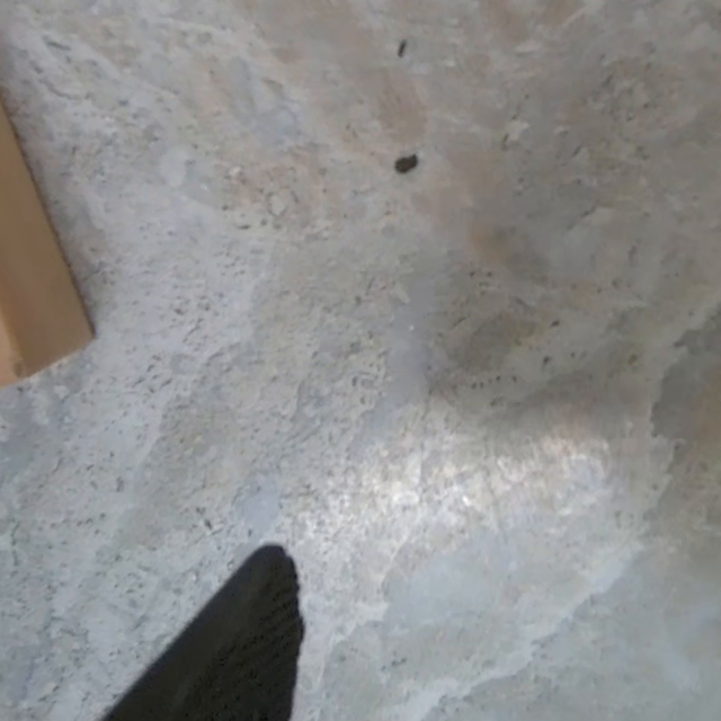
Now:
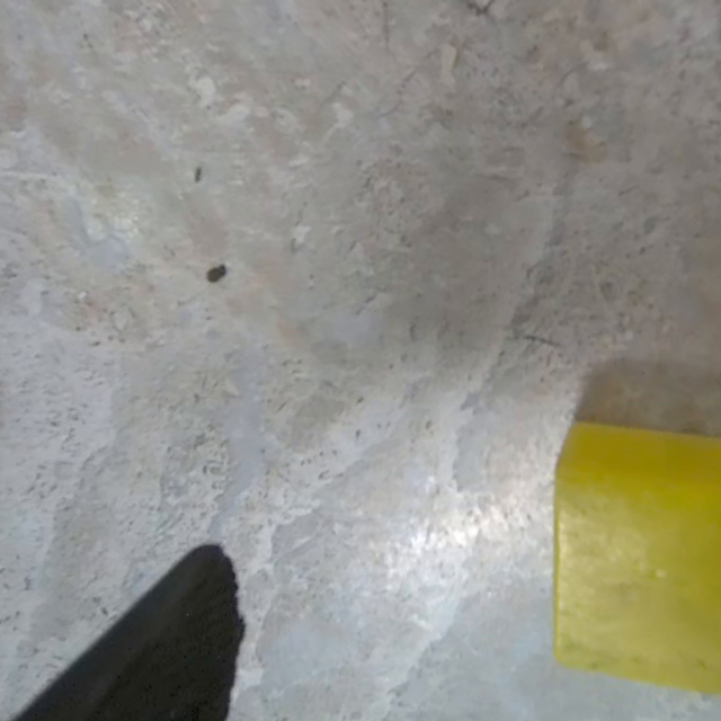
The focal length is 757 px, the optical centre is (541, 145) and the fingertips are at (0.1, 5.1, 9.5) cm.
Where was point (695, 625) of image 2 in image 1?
out of view
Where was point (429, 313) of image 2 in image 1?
[656, 236]
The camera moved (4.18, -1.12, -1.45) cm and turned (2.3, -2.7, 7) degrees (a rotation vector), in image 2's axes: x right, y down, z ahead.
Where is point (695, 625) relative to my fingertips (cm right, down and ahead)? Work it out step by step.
Same point in image 1: out of view, so can't triangulate
Depth by eye ≈ 10.4 cm
Right of the camera ≈ 2.1 cm
Down from the camera ≈ 6.1 cm
From the fingertips = (right, down, depth) - fingertips = (2.1, 6.1, 10.4) - (0.1, 5.1, 9.5) = (2.0, 1.0, 0.9) cm
If I closed now, would that point be between the fingertips? maybe
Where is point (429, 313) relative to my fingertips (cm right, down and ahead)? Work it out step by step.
Same point in image 1: (656, 236)
Lens distortion: small
Without the rotation = (656, 236) rotated by (-2.3, 2.7, -7) degrees = (706, 251)
Shift in x = 706 - 429 = 277 px
Pixels from centre = 706 - 541 = 165 px
Depth = (focal length * move right - pixels from centre * move ahead) / shift = (757 * 4.18 - 165 * (-1.45)) / 277 = (3164.26 - (-239.25)) / 277 = 3403.51 / 277 = 12.3 cm
Right of the camera ≈ -1.8 cm
Down from the camera ≈ 2.5 cm
From the fingertips = (right, down, depth) - fingertips = (-1.8, 2.5, 12.3) - (0.1, 5.1, 9.5) = (-1.9, -2.6, 2.8) cm
If I closed now, would that point be between the fingertips? no
